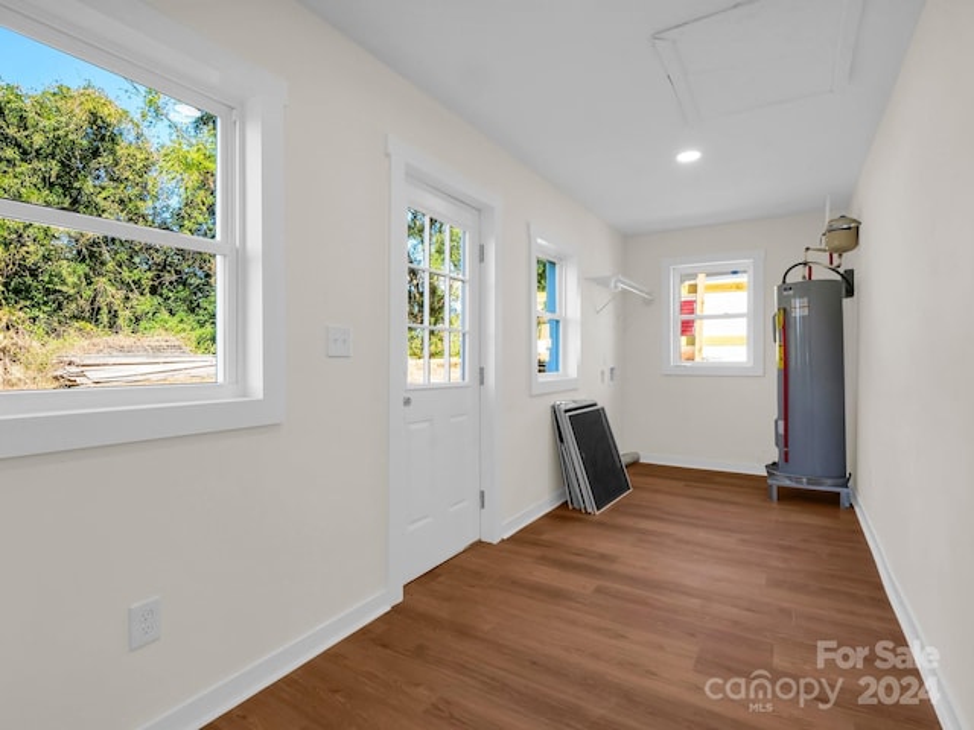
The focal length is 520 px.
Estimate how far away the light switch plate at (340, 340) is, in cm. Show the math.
Endpoints: (338, 325), (338, 358)
Physical size ≈ 13.2 cm
Apparent size = 358 - 325 = 33 px
Distance = focal length · physical size / apparent size = 520 · 13.2 / 33 = 208.0 cm
